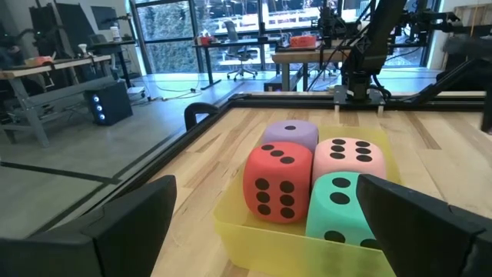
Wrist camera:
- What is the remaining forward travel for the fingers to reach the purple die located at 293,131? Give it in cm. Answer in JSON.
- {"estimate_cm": 26.0}
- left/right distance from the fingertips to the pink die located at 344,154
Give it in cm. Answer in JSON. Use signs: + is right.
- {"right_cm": 10.4}
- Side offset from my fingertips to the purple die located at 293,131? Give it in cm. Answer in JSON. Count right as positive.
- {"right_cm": 5.7}
